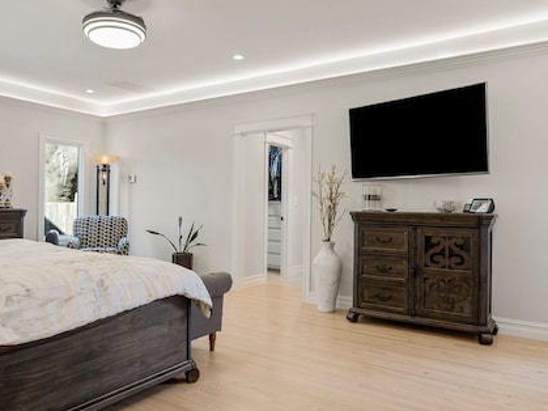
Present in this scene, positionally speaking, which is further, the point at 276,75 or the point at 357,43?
the point at 276,75

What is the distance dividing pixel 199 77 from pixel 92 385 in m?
4.16

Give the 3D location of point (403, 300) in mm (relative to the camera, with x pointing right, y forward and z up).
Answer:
(1175, 4061, -870)

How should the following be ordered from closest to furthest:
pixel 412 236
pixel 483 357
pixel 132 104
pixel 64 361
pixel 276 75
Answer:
pixel 64 361 < pixel 483 357 < pixel 412 236 < pixel 276 75 < pixel 132 104

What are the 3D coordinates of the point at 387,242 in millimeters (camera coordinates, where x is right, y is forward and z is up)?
(1058, 4145, -350)

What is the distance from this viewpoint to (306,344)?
3.54 metres

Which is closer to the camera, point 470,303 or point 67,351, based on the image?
point 67,351

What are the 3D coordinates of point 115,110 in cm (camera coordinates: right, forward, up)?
(-259, 672, 155)

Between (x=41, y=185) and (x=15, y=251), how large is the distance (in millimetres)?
3357

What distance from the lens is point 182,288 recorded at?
2.61 metres

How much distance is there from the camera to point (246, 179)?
594 cm

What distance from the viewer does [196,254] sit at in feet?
19.7

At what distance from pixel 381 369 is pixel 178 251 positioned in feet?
12.2

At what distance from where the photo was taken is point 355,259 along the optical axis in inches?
170

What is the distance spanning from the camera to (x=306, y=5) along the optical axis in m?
3.40

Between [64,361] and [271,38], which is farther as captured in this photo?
[271,38]

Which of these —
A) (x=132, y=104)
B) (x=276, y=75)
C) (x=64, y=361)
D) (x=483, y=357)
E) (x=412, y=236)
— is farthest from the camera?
(x=132, y=104)

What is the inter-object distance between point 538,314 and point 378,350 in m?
1.52

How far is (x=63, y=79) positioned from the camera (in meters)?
5.28

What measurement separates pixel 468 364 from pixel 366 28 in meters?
2.88

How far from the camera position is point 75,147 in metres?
6.48

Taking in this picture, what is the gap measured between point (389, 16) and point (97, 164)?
4.92m

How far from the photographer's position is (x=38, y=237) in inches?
229
